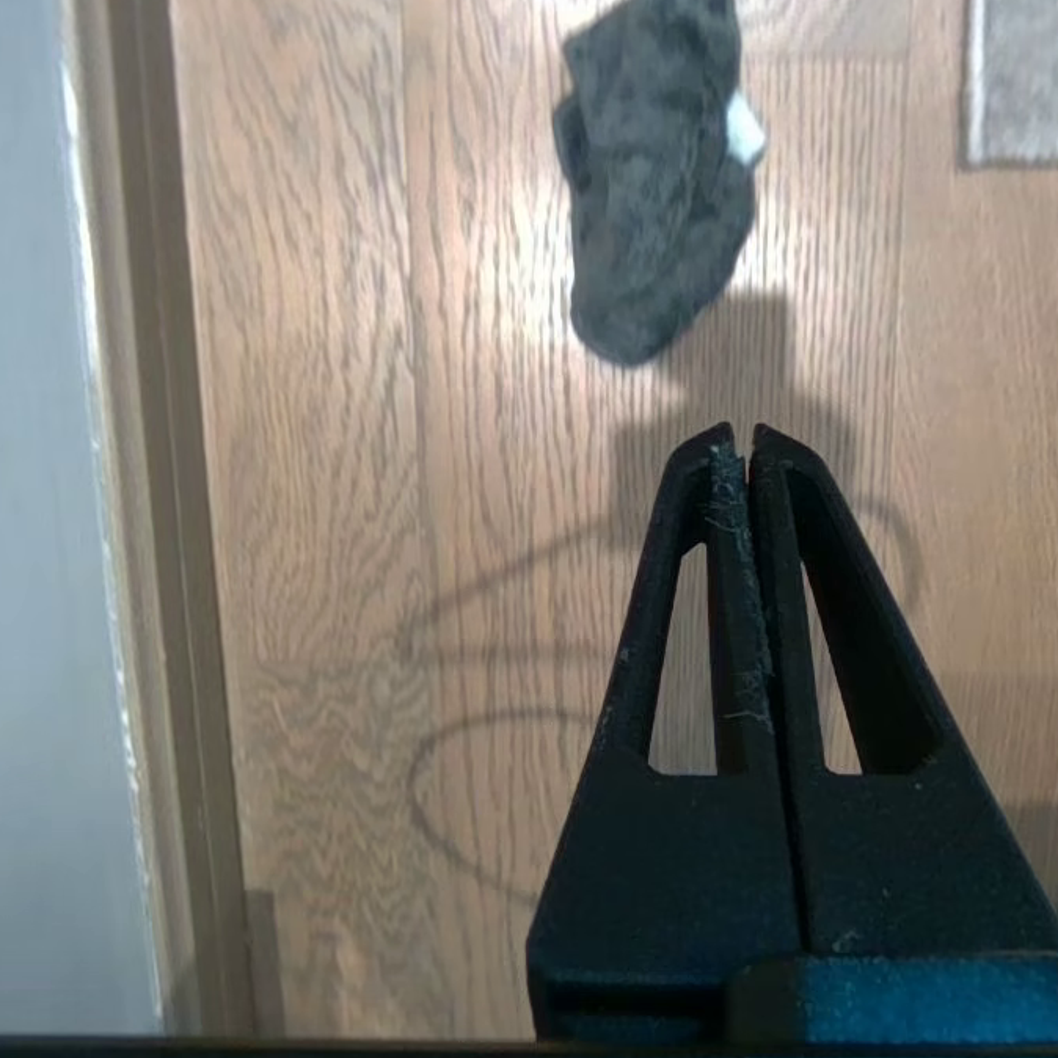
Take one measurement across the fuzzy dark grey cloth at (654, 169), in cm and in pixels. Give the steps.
Actual size ≈ 8.7 cm
Edge pixels: (566, 178), (739, 162)
Apparent size = √((739 - 566)² + (178 - 162)²) = 174 px
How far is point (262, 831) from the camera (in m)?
0.600
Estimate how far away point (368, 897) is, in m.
0.608
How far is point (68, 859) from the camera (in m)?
0.469
